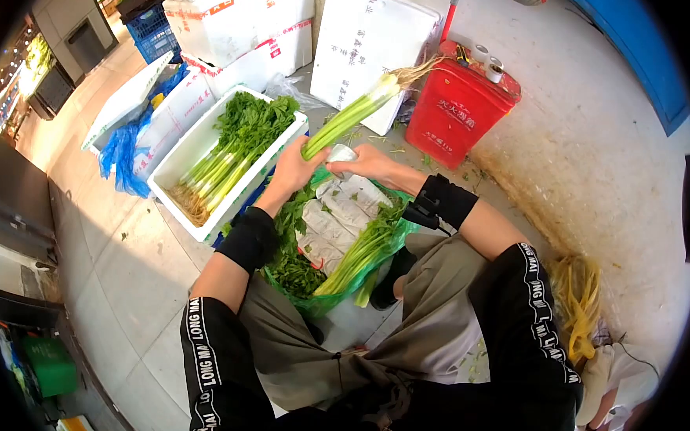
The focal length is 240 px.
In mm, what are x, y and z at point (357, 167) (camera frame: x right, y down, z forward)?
(23, -84, 414)

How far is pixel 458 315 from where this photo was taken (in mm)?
358

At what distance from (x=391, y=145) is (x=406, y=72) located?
0.664 metres

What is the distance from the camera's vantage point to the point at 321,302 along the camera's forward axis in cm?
69.6

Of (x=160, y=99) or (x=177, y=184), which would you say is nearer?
(x=160, y=99)

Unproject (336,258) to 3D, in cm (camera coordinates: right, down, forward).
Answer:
(-2.7, 13.9, 76.3)

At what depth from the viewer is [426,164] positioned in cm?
102.8

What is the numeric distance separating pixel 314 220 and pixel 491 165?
0.866m

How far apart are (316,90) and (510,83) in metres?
0.878

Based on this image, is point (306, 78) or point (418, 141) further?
point (306, 78)

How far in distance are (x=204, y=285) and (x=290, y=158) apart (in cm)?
25.0

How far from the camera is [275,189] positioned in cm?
37.5

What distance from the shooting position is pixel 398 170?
1.280 feet

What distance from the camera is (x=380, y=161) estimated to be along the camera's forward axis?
0.401 m

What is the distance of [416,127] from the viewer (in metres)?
0.952

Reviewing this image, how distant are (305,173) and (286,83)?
865 mm

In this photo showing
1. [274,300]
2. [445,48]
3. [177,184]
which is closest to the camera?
[274,300]

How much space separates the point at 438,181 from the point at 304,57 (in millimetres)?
1212

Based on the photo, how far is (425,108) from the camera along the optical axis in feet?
2.728

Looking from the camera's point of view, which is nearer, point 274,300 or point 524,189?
point 274,300

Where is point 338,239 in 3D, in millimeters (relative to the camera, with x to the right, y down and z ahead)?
(-21, 79, 797)

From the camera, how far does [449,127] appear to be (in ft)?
2.763

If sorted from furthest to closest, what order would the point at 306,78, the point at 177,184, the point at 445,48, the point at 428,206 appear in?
the point at 306,78
the point at 177,184
the point at 445,48
the point at 428,206
